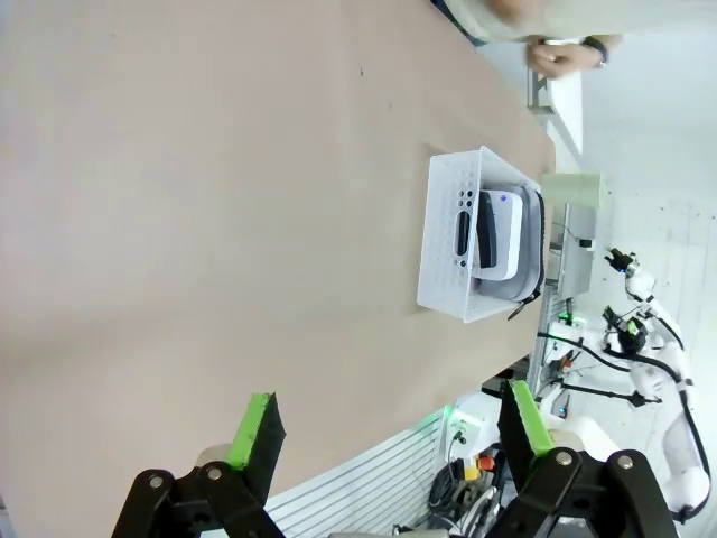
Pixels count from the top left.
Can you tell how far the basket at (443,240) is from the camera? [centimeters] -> Approximately 48.9 centimeters.
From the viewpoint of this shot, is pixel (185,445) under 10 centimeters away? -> no
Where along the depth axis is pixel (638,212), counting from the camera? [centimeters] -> I'd estimate 316.4 centimeters.
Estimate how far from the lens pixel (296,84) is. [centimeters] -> Maybe 31.4 centimeters.
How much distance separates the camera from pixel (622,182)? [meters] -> 3.212 meters.
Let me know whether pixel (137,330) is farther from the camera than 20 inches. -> no
